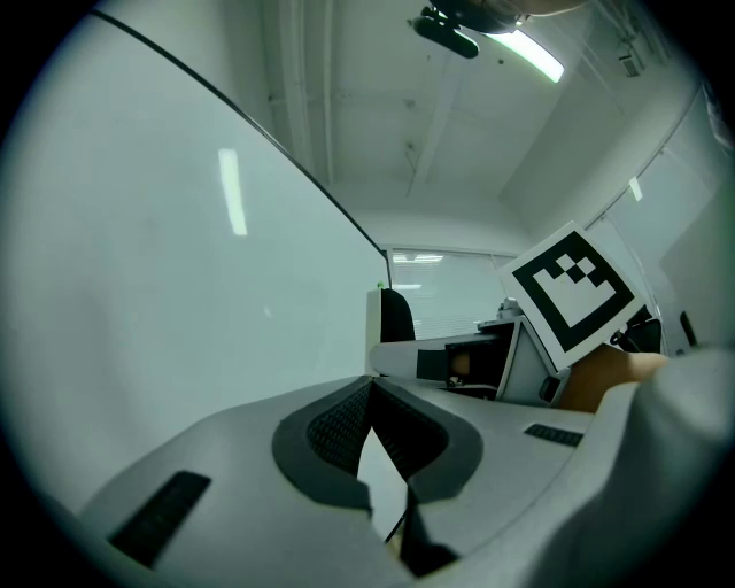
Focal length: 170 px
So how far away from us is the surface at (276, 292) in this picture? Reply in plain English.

Maybe 21.8 cm.

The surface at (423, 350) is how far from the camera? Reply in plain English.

The surface at (423, 350) sits about 11.0 cm away.

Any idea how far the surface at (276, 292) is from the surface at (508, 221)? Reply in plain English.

314.1 cm

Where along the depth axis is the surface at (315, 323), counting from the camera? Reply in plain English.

Its depth is about 26.8 cm.

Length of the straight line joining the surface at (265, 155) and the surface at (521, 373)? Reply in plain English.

My estimate is 42.8 cm.

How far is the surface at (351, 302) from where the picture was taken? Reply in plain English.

Roughly 38.1 cm from the viewpoint.

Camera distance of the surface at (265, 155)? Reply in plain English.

I'd estimate 23.9 cm.

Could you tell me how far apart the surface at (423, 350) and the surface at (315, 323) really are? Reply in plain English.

Close to 20.1 cm.

